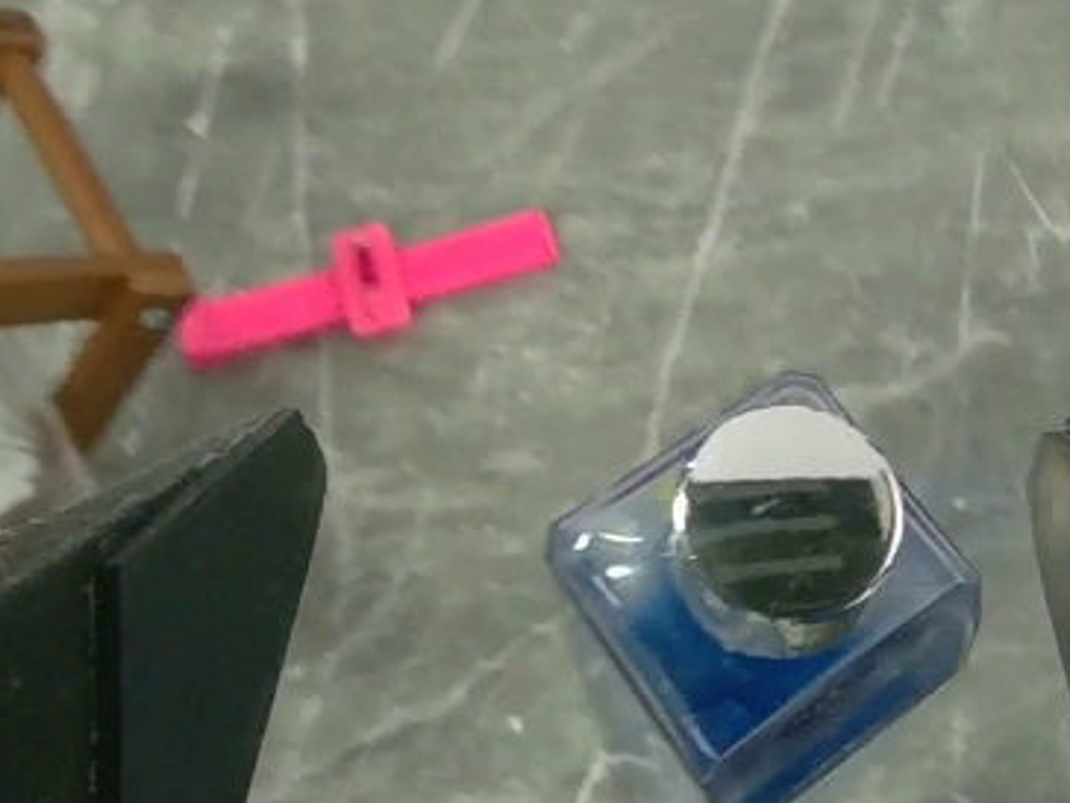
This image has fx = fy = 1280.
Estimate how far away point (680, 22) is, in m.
0.624
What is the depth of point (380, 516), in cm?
50.2
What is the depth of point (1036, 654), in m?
0.485
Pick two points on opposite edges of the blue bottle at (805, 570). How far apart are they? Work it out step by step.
True size ≈ 5.7 cm
Endpoints: (633, 690), (913, 496)
Size in pixels = sqrt((913 - 633)^2 + (690 - 496)^2) = 341 px
